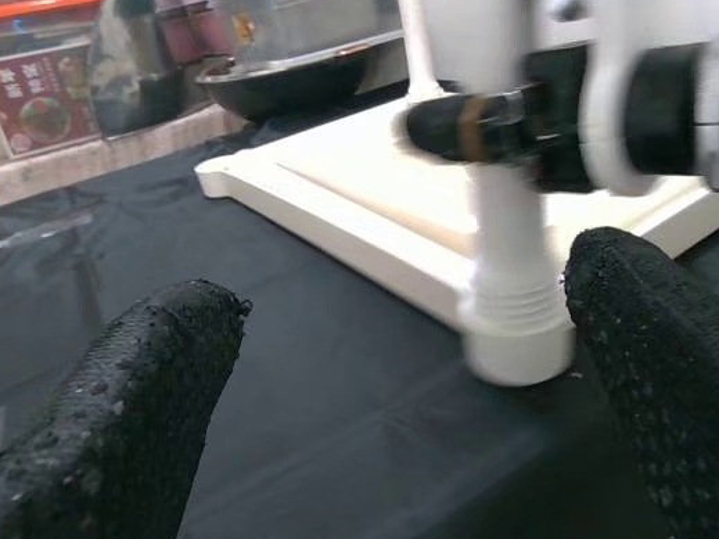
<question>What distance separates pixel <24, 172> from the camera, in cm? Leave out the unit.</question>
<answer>100.5</answer>
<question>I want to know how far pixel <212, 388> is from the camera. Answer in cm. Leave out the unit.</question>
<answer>9.1</answer>
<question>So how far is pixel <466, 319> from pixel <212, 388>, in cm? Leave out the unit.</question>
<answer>19.7</answer>
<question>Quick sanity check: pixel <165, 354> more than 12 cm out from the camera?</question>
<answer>no</answer>
